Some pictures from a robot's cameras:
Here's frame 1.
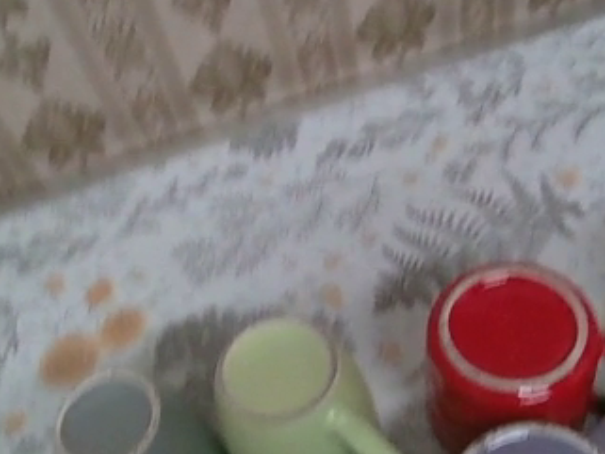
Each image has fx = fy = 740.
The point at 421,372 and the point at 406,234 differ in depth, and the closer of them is the point at 421,372.
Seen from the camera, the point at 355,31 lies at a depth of 610mm.
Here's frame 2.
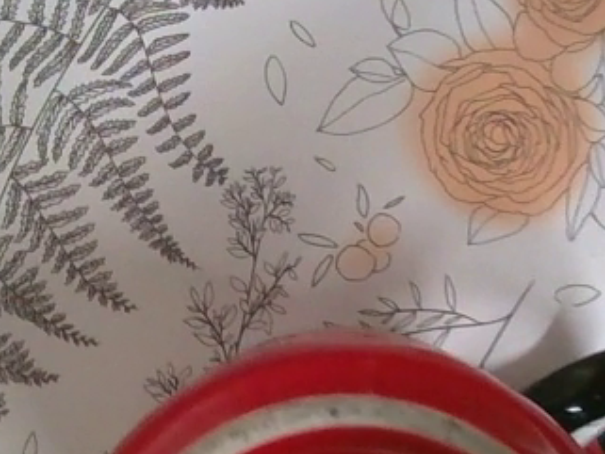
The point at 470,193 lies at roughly 182mm from the camera.
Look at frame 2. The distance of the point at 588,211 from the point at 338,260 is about 63mm.
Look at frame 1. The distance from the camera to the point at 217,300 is 496mm.
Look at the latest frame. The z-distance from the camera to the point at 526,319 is 176mm.
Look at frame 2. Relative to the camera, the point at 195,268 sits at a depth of 181mm.
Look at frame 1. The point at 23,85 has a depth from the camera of 565mm.
